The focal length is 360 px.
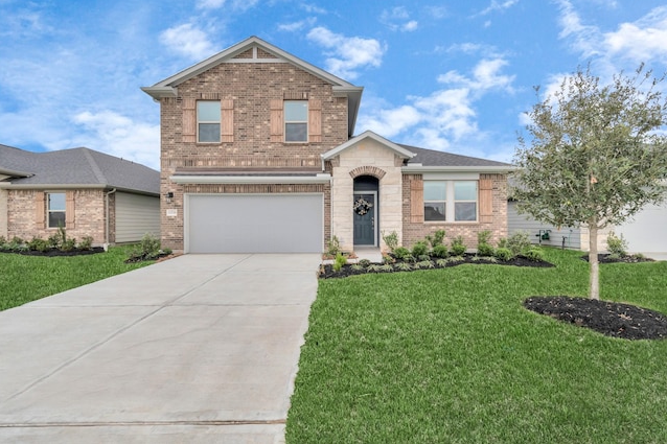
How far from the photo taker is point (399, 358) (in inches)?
152

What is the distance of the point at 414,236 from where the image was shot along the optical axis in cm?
1266

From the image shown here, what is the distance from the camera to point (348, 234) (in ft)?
39.5

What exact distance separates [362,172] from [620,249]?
8.81m

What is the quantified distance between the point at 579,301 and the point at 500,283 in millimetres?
1490

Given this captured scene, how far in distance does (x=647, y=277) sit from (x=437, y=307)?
6.04 metres

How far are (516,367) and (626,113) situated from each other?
4.36m

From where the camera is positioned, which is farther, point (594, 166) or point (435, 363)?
point (594, 166)

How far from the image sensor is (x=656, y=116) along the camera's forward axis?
5.28 m

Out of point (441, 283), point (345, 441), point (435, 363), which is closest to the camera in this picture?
point (345, 441)

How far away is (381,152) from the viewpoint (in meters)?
12.0

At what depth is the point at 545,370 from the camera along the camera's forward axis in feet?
11.9

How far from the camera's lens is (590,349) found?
4.14 metres

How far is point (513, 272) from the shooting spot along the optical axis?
8272mm

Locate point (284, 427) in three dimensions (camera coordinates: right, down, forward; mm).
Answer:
(-371, 1576, 2729)

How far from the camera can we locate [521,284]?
23.5ft

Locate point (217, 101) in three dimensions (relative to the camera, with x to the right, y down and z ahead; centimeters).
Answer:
(-422, -439, 1302)

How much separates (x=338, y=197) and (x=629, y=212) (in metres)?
7.85

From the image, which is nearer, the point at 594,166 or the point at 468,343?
the point at 468,343

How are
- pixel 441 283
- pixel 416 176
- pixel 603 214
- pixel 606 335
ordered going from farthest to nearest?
pixel 416 176
pixel 441 283
pixel 603 214
pixel 606 335

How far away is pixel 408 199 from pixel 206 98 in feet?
26.7

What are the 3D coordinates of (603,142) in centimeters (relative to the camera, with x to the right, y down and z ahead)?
(395, -116, 521)

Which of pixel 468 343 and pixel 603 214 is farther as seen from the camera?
pixel 603 214
